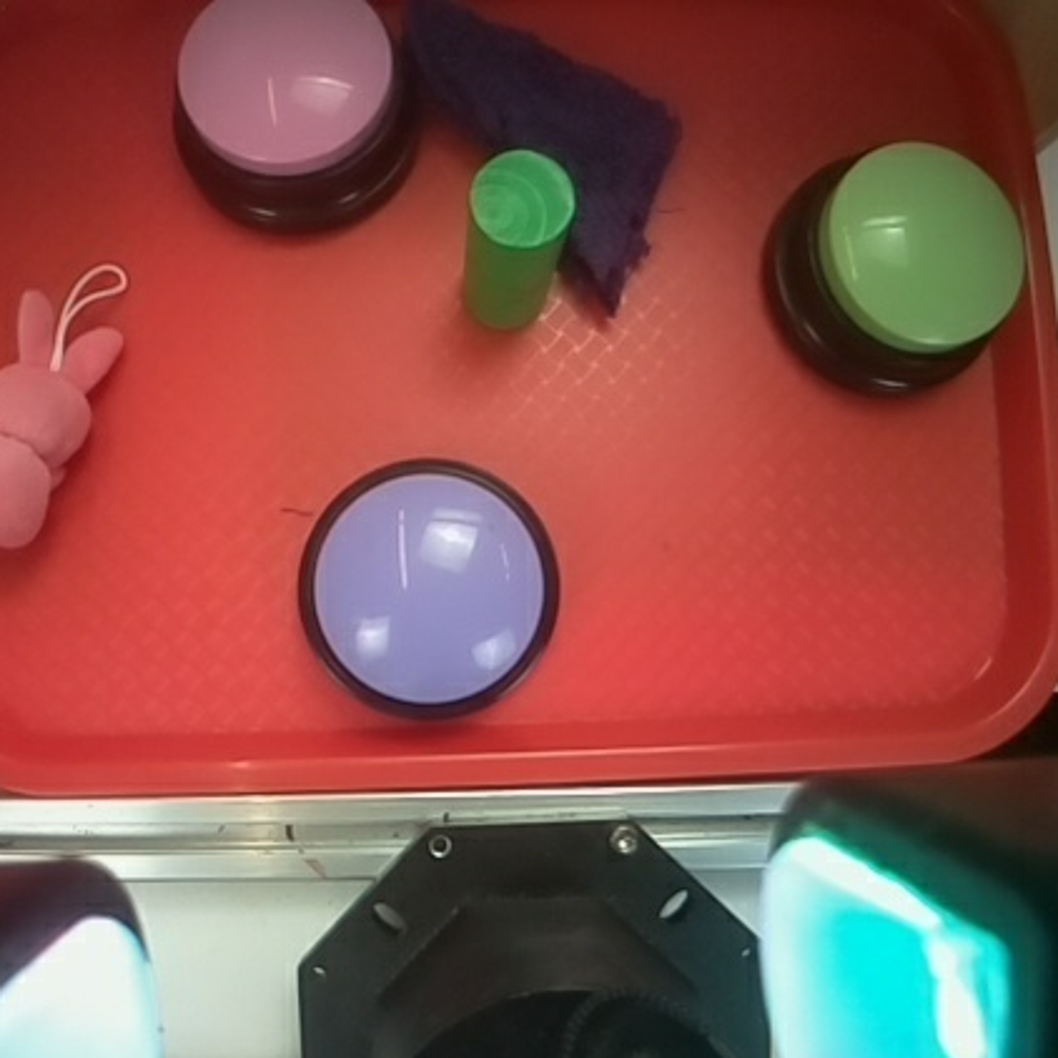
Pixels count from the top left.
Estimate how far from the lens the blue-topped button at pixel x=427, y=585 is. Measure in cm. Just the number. 26.0
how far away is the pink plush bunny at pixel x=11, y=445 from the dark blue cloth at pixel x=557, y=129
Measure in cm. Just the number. 21.1
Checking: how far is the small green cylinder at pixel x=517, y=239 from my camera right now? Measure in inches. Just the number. 9.1
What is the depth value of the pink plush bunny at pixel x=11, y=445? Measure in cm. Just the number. 26.3
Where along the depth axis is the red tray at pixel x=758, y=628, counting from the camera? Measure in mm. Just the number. 293
